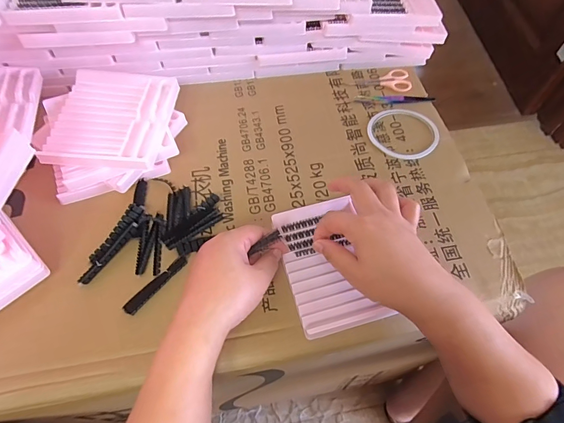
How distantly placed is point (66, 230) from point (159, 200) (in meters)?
0.11

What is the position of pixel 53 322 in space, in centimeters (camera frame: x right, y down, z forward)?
(-22.8, 11.1, 36.8)

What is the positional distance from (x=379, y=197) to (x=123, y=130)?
308 mm

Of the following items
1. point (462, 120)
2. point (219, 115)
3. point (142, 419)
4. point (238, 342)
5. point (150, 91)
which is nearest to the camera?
point (142, 419)

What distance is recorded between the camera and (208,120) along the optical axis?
0.53m

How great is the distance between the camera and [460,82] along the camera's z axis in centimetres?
137.8

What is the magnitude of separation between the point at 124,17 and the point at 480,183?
1.06 m

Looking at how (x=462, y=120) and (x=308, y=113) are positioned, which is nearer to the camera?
(x=308, y=113)

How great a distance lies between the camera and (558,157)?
1.21m

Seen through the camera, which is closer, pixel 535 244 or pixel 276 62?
pixel 276 62

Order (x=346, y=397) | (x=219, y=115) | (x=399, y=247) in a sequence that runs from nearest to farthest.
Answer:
(x=399, y=247), (x=219, y=115), (x=346, y=397)

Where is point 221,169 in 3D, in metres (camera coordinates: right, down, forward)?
(-0.079, -0.056, 0.481)

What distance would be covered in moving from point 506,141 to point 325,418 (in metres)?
1.04

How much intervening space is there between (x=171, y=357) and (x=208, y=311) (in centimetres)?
4.4

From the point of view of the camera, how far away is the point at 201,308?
306 mm

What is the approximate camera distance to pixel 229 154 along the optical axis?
494 millimetres

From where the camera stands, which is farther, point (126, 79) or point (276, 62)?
point (276, 62)

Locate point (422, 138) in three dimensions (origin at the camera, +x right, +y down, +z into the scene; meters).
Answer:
(0.192, -0.100, 0.498)

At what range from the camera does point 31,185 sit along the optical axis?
45.3 cm

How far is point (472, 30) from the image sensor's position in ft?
5.12

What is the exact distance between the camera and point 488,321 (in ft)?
0.99

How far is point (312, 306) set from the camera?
0.38 metres

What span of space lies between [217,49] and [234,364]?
1.364 feet
